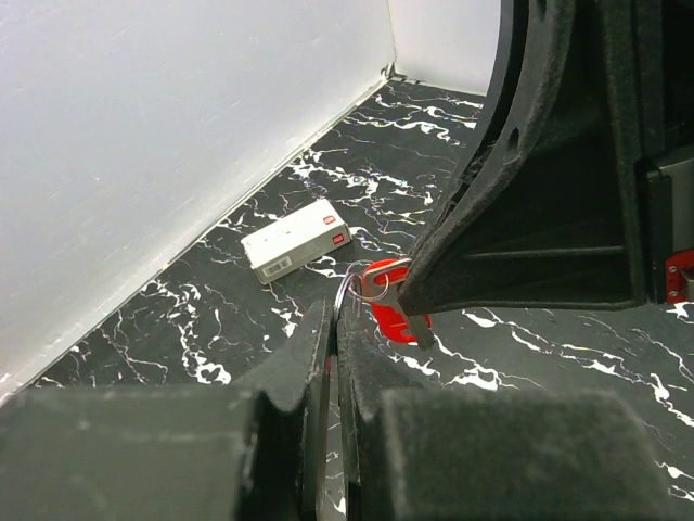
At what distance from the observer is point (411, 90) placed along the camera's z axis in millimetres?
688

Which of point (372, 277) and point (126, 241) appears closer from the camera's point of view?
point (372, 277)

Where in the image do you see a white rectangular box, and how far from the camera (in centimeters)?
[295, 241], 46.7 centimeters

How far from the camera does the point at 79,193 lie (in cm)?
47.0

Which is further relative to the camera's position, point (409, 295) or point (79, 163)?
point (79, 163)

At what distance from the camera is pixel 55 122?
1.415 ft

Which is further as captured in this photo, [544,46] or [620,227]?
[620,227]

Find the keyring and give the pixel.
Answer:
(345, 293)

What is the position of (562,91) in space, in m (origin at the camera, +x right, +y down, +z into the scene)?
(0.052, -0.040, 0.098)

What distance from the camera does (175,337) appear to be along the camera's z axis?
0.463m

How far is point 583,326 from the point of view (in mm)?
361

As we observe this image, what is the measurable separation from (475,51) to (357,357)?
2.242ft

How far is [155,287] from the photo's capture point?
52.5cm

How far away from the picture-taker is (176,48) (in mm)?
492

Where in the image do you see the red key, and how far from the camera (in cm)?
(390, 316), 17.8 cm

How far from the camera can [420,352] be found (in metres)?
0.382

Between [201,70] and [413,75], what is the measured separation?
39.4cm

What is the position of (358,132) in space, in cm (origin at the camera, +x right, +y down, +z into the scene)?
(2.9, -19.7, 64.3)

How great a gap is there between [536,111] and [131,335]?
48.9 cm

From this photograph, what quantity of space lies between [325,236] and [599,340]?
0.277 meters
